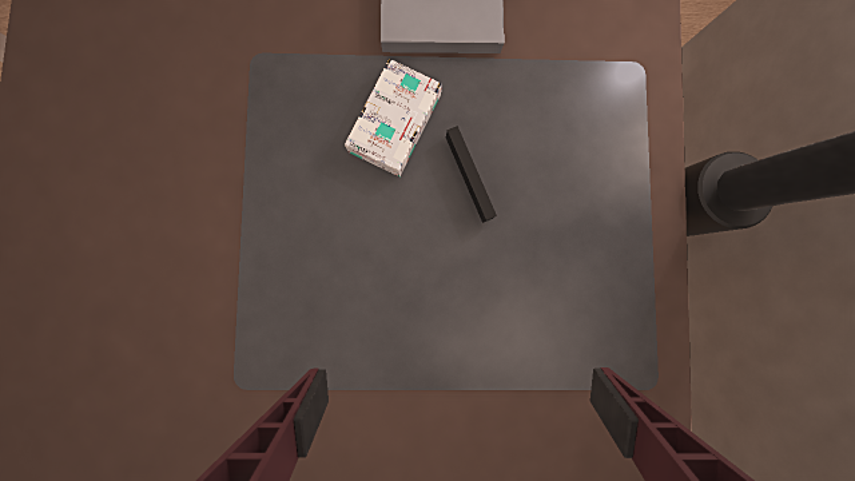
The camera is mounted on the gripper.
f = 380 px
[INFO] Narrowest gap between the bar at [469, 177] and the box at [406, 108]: 27 millimeters
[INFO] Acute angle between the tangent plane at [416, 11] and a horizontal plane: 0 deg
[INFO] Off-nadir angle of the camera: 5 deg
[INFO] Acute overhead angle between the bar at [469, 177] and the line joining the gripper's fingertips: 68 deg
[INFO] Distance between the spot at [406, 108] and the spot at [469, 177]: 103 millimeters
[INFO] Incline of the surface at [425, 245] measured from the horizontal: 0 deg
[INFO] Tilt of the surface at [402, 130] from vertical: 90 deg
